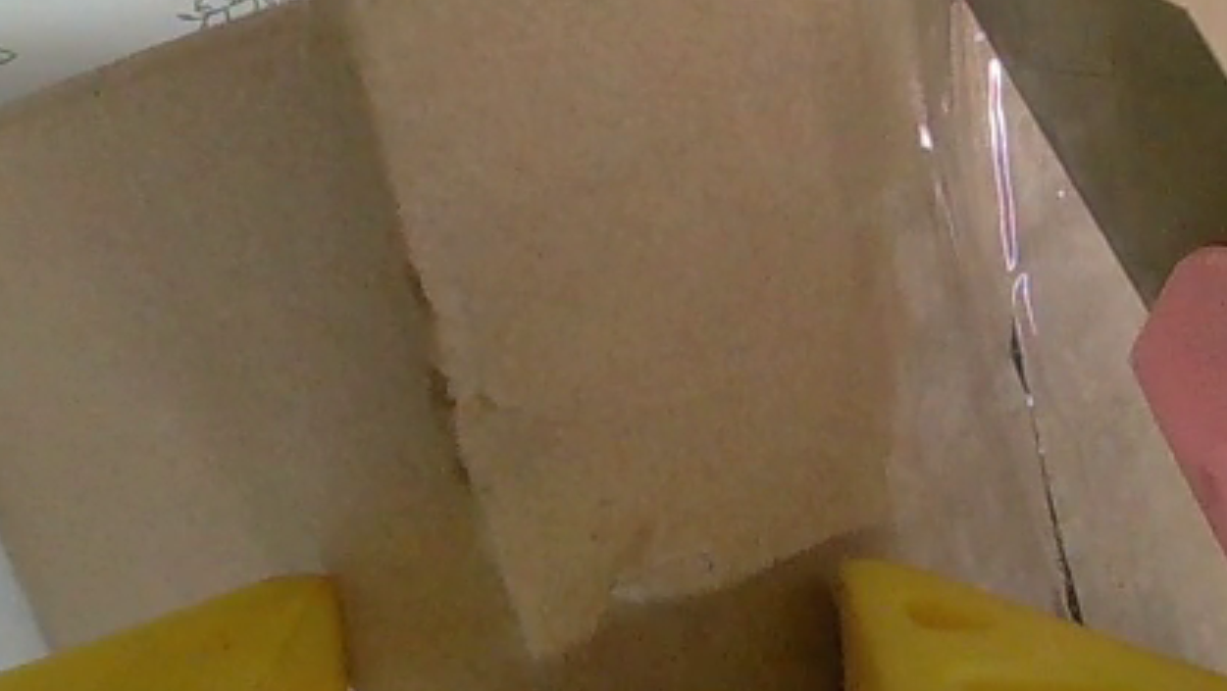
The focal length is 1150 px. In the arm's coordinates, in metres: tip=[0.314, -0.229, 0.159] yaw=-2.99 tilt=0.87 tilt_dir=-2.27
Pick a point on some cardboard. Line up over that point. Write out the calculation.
Cardboard: pixel (528, 280)
Spot straight below the gripper: (570, 627)
Offset right in the picture ≈ -0.017 m
Offset up in the picture ≈ 0.028 m
Picture right, in the arm's axes = (cos(yaw), sin(yaw)) = (cos(-2.99), sin(-2.99)) = (-0.989, -0.151)
Picture up, in the arm's axes = (-sin(yaw), cos(yaw)) = (0.151, -0.989)
Move = offset right * picture right + offset up * picture up = -0.017 * (-0.989, -0.151) + 0.028 * (0.151, -0.989) = (0.021, -0.025) m
Goal = tip + move = (0.314, -0.229) + (0.021, -0.025) = (0.335, -0.254) m
Distance to move = sqrt(0.021^2 + (-0.025)^2) = 0.033 m
Lined up before the move (within 0.02 m)? 0.033 >= 0.02, so no
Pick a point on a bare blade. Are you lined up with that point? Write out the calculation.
Bare blade: pixel (1163, 148)
Spot straight below the gripper: (570, 627)
Offset right in the picture ≈ 0.041 m
Offset up in the picture ≈ 0.039 m
Picture right, in the arm's axes = (cos(yaw), sin(yaw)) = (cos(-2.99), sin(-2.99)) = (-0.989, -0.151)
Picture up, in the arm's axes = (-sin(yaw), cos(yaw)) = (0.151, -0.989)
Move = offset right * picture right + offset up * picture up = 0.041 * (-0.989, -0.151) + 0.039 * (0.151, -0.989) = (-0.035, -0.045) m
Goal = tip + move = (0.314, -0.229) + (-0.035, -0.045) = (0.279, -0.274) m
Distance to move = sqrt((-0.035)^2 + (-0.045)^2) = 0.057 m
Lined up (within 0.02 m)? 0.057 >= 0.02, so no
